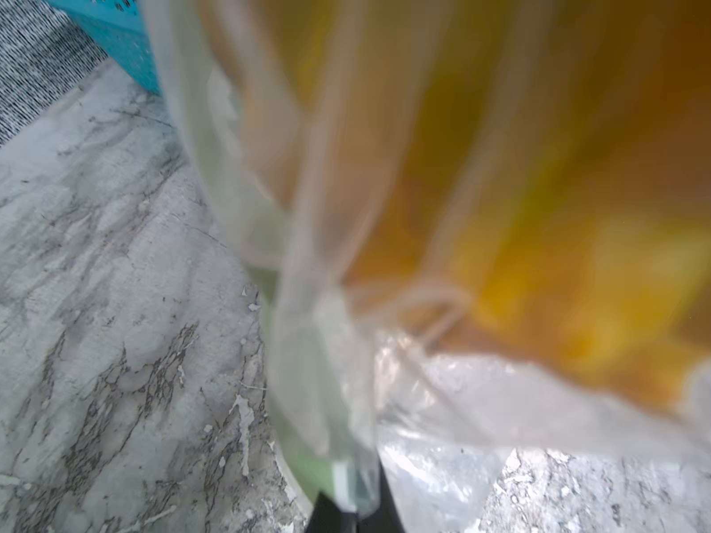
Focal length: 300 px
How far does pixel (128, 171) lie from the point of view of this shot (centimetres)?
about 29.2 cm
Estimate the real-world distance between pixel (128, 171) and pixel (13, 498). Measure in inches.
about 9.9 in
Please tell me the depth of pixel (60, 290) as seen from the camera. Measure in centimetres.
about 23.9 cm
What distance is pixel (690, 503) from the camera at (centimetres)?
about 18.4 cm
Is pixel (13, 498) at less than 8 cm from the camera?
no
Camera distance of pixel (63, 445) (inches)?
about 7.6 in
